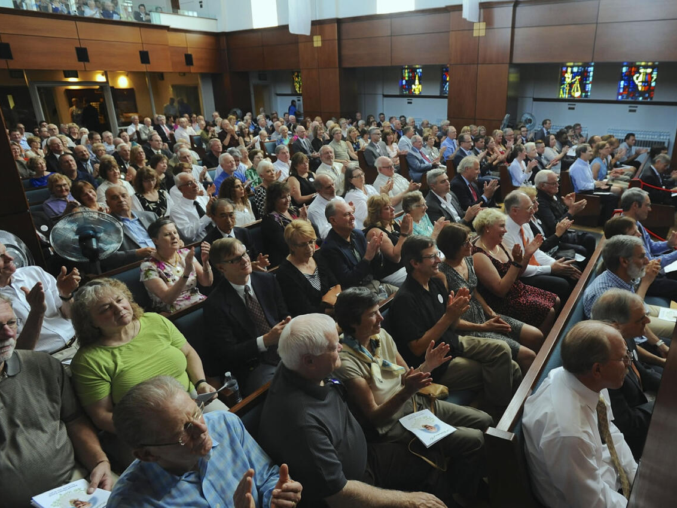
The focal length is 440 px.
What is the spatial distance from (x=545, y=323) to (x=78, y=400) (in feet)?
10.5

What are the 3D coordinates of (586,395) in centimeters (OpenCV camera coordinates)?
(107, 61, 193)

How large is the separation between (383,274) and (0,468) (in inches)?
117

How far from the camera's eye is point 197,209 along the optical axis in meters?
4.67

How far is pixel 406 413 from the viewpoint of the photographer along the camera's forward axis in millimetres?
2371

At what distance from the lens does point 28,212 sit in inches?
128

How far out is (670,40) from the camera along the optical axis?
9.09 meters

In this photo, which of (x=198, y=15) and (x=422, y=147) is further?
(x=198, y=15)

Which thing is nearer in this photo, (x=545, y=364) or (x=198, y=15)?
(x=545, y=364)

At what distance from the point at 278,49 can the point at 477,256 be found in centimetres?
1409

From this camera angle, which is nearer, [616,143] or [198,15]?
[616,143]

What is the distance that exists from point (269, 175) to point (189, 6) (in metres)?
15.1

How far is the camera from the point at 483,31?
11.2 meters

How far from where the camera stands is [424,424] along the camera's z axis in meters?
2.25

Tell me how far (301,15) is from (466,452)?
13.6 metres

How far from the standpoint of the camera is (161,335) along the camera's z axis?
92.4 inches

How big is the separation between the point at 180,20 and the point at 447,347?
633 inches

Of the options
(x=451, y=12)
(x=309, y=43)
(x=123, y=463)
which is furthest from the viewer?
(x=309, y=43)

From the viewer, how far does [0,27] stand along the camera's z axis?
10.6 m

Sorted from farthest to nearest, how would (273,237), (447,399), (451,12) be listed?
(451,12) → (273,237) → (447,399)

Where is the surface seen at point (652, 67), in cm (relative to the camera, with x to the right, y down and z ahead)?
(712, -423, 1019)

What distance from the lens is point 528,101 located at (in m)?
12.1

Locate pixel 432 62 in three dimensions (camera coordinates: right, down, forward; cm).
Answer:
(264, -538, 1254)
